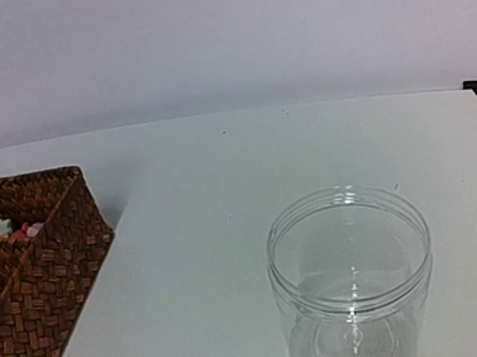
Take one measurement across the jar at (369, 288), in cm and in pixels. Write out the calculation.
Actual size ≈ 7.4 cm
Edges: (275, 295), (428, 285)
Size in the image = sqrt((428 - 275)^2 + (295 - 285)^2) = 153 px
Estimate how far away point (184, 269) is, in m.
0.353
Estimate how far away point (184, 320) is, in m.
0.311
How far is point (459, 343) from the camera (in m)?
0.256
